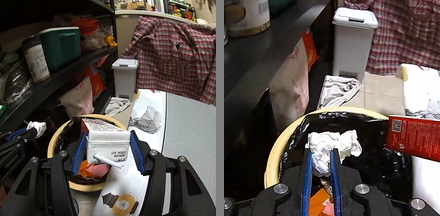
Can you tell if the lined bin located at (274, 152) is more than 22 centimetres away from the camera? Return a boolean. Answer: True
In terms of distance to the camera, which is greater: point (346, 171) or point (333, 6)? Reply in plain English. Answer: Of the pair point (346, 171) and point (333, 6), the one farther out is point (333, 6).
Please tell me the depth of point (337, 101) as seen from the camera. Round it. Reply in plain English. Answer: The camera sees point (337, 101) at a depth of 82 centimetres.
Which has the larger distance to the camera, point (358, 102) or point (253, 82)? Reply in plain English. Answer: Between point (253, 82) and point (358, 102), the one that lies farther from the camera is point (358, 102).
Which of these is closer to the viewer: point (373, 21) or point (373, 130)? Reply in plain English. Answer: Weighing point (373, 21) against point (373, 130) for camera distance, the nearer is point (373, 130).
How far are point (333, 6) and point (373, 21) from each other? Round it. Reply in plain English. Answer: From point (333, 6) to point (373, 21) it is 28 centimetres.
